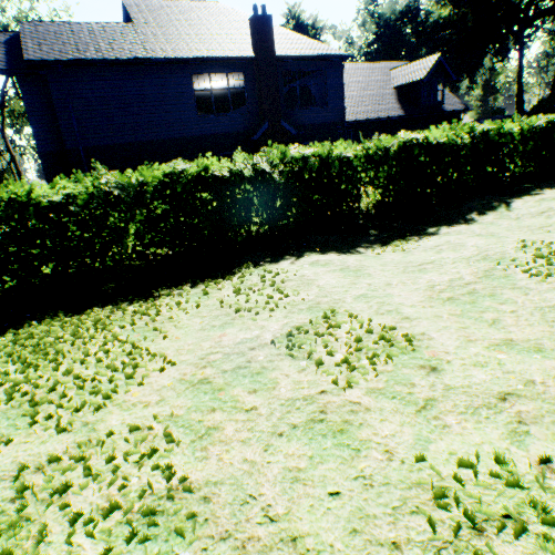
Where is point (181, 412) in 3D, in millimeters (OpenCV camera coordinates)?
(-975, 1348, 3542)

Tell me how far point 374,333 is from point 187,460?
268cm

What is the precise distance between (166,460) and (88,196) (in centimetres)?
628

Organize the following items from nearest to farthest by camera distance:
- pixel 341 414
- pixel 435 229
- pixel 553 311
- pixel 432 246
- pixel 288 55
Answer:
pixel 341 414 → pixel 553 311 → pixel 432 246 → pixel 435 229 → pixel 288 55

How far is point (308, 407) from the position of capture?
343cm

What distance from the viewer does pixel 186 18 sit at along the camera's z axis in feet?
60.9

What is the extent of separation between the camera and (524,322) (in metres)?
4.88

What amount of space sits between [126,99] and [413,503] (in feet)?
59.1

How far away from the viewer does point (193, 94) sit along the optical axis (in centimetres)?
1682

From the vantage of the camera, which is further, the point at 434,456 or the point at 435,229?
the point at 435,229

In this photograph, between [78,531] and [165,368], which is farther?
[165,368]

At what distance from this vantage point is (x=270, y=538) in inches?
91.5

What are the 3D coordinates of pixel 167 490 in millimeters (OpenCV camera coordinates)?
(-829, 1589, 2663)

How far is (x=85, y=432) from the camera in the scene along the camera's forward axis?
3407mm

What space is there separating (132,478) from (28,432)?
1.48m

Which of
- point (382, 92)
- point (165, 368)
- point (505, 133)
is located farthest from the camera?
point (382, 92)

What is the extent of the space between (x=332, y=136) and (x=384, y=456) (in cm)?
2082

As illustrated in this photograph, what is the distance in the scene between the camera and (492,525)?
229 centimetres

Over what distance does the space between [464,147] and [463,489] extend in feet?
40.5

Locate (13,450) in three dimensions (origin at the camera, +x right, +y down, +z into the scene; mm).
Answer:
(-2510, 1638, 3270)

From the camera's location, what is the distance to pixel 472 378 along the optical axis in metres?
3.62

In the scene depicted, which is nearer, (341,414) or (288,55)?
(341,414)

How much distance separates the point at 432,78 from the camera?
77.8 feet
